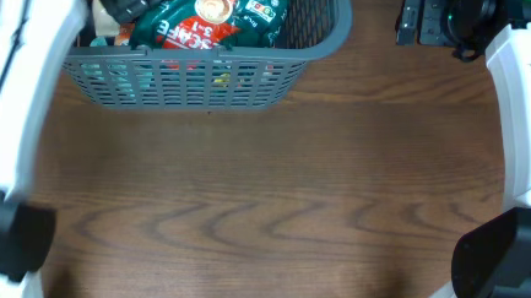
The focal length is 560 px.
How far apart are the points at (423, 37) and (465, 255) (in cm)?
30.8
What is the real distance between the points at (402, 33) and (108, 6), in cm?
38.0
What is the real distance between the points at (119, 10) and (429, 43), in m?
0.39
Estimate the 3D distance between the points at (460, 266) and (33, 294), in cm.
43.2
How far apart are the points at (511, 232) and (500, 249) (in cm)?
2.1
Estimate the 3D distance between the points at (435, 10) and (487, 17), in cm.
17.2
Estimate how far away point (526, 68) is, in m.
0.49
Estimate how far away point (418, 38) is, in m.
0.71
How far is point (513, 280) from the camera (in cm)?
45.6
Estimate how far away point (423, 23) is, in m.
0.70
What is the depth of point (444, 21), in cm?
68.3
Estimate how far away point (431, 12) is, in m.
0.70
